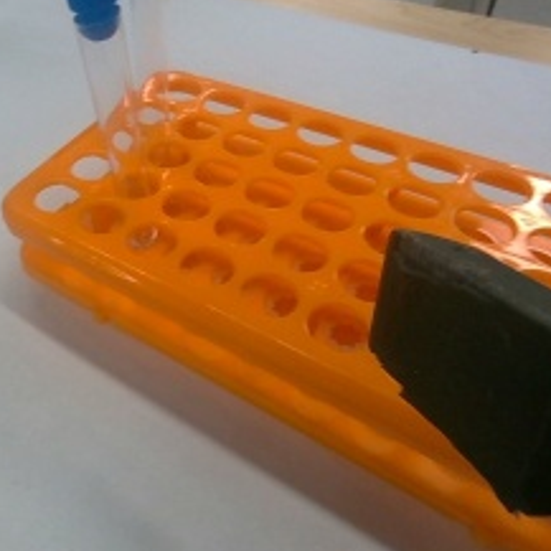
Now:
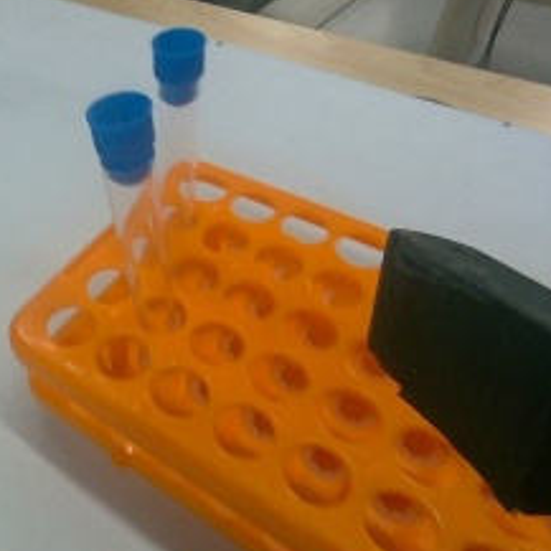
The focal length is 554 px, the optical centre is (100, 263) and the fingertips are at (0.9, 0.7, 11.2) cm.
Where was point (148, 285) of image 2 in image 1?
[126, 165]
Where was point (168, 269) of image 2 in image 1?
[145, 152]
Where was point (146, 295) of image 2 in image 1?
[123, 172]
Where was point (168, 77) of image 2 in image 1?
out of view
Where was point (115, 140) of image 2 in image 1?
out of view
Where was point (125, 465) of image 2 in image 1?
[106, 321]
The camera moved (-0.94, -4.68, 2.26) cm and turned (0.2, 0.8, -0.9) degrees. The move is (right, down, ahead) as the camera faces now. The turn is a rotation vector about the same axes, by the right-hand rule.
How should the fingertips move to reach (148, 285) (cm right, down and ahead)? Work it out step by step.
In image 1: (126, 165)
Lens distortion: small
Corrected for the turn = (126, 165) rotated by (-0.2, -0.8, 0.9) degrees = (120, 167)
Disparity in y = 167 - 285 = -118 px
Pixels from centre = 167 - 263 = -96 px
Depth = (focal length × move down - pixels from centre × move ahead) / disparity = (554 × (-4.68) - (-96) × 2.26) / (-118) = (-2592.72 - (-216.96)) / (-118) = -2375.76 / (-118) = 20.1 cm
Right of the camera = (x - centre x) × depth / focal length = (148 - 100) × 20.1 / 554 = 1.7 cm
Down from the camera = (y - centre y) × depth / focal length = (285 - 263) × 20.1 / 554 = 0.8 cm
Offset = (right, down, depth) - fingertips = (1.7, 0.8, 20.1) - (0.9, 0.7, 11.2) = (0.8, 0.1, 8.9) cm
Between the fingers? no
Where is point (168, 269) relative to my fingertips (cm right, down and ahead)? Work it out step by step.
In image 1: (145, 152)
Lens distortion: small
Corrected for the turn = (145, 152) rotated by (-0.2, -0.8, 0.9) degrees = (139, 155)
Disparity in y = 155 - 269 = -114 px
Pixels from centre = 155 - 263 = -108 px
Depth = (focal length × move down - pixels from centre × move ahead) / disparity = (554 × (-4.68) - (-108) × 2.26) / (-114) = (-2592.72 - (-244.08)) / (-114) = -2348.64 / (-114) = 20.6 cm
Right of the camera = (x - centre x) × depth / focal length = (168 - 100) × 20.6 / 554 = 2.5 cm
Down from the camera = (y - centre y) × depth / focal length = (269 - 263) × 20.6 / 554 = 0.2 cm
Offset = (right, down, depth) - fingertips = (2.5, 0.2, 20.6) - (0.9, 0.7, 11.2) = (1.6, -0.5, 9.4) cm
Between the fingers? no
